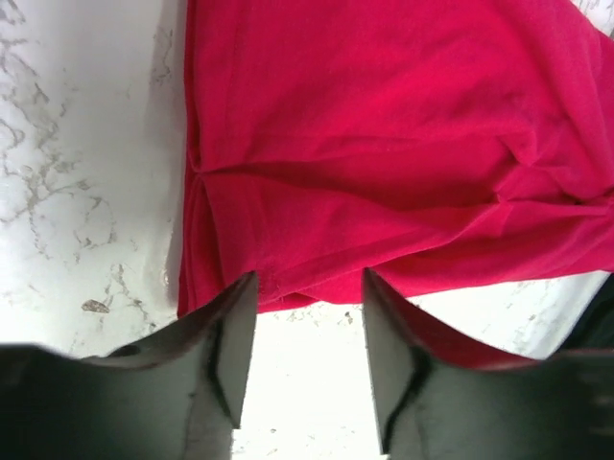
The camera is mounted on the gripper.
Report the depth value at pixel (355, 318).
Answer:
256 millimeters.
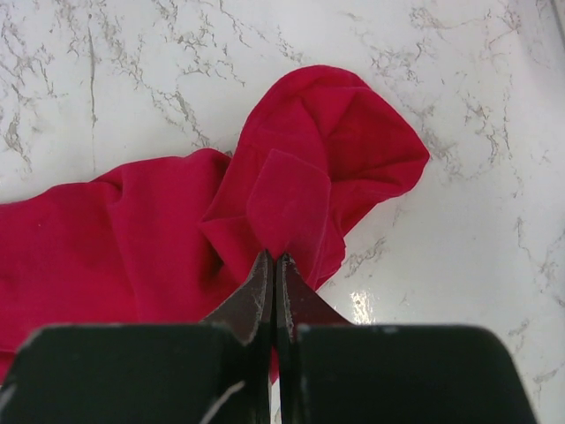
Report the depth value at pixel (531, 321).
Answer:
234 millimeters.
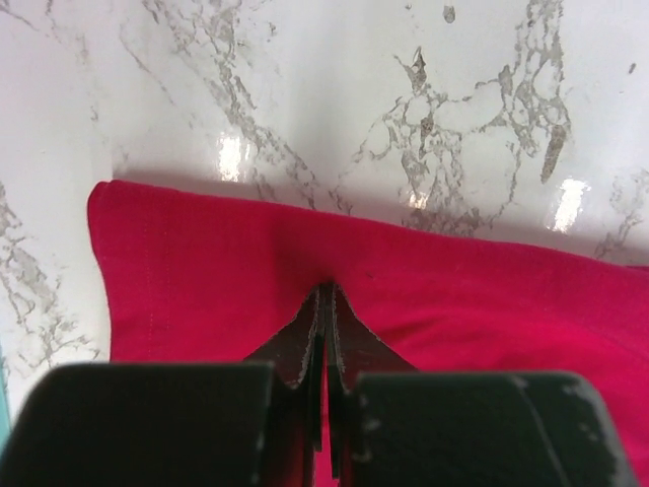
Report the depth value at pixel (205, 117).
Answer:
134 millimeters.
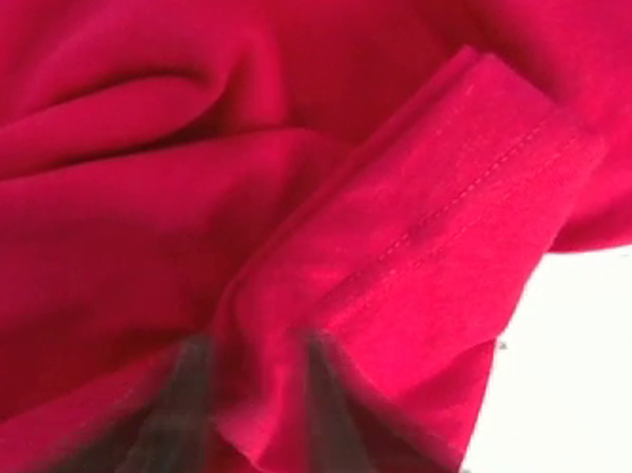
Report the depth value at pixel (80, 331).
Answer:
146 millimeters.
